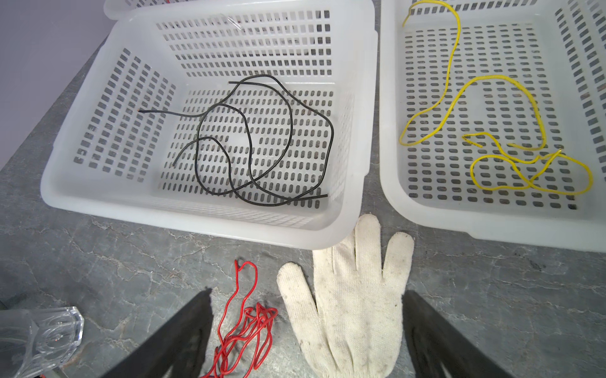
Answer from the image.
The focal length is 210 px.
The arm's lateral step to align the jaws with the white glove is 4.6 centimetres right.
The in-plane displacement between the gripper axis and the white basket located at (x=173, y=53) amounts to 20.1 centimetres left and 10.7 centimetres up.
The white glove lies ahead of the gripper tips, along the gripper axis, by 7.3 centimetres.
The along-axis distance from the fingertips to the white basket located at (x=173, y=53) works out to 31.9 centimetres.
